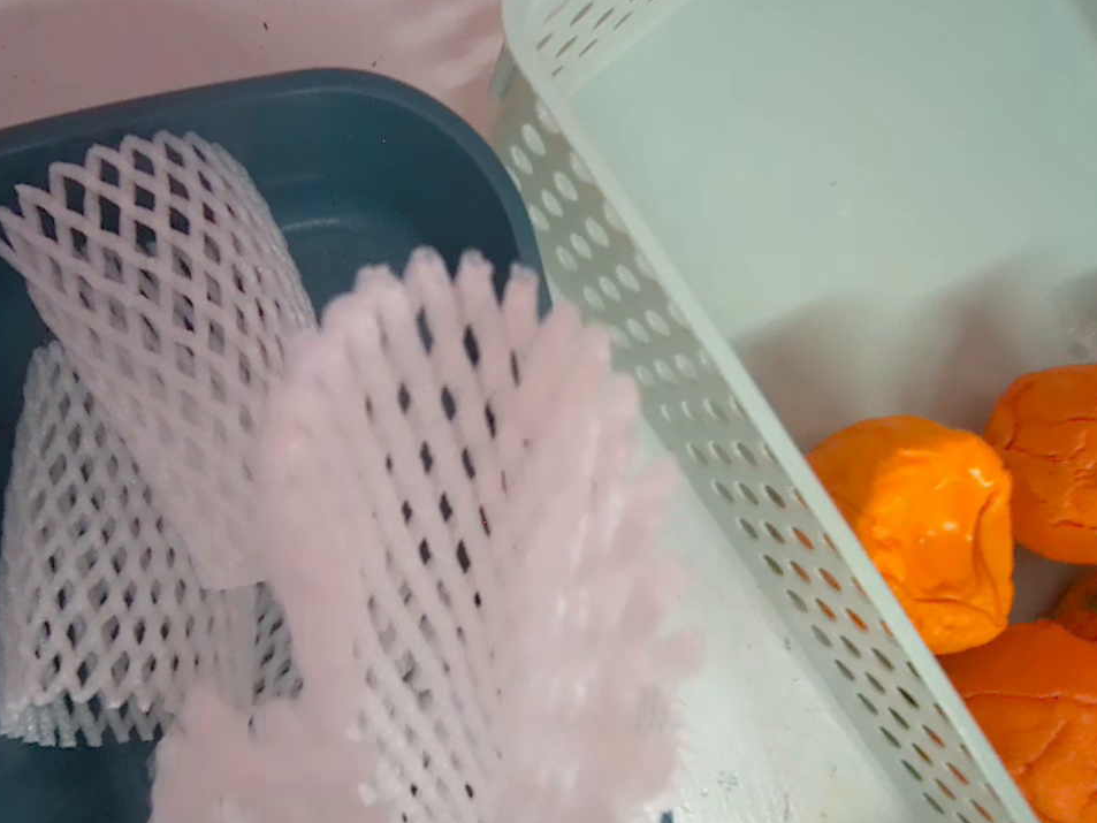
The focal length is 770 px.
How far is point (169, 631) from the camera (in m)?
0.183
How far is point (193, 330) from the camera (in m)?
0.178
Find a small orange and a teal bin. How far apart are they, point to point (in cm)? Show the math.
Small orange: at (914, 481), depth ≈ 23.0 cm
Teal bin: at (376, 178), depth ≈ 22.6 cm
Offset across the image ≈ 18.0 cm
Depth offset = 23.0 − 22.6 = 0.4 cm
Distance = √(offset across the image² + depth offset²) = √(18.0² + 0.4²) = 18.0 cm
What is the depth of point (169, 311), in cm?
17.7
